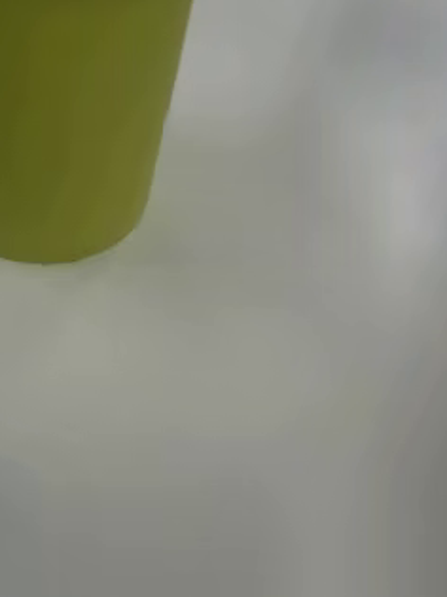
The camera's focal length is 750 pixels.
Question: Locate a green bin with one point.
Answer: [29, 67]

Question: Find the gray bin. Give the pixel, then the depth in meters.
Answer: can't see any gray bin

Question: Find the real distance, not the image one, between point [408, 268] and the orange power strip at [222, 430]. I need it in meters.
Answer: not in this picture

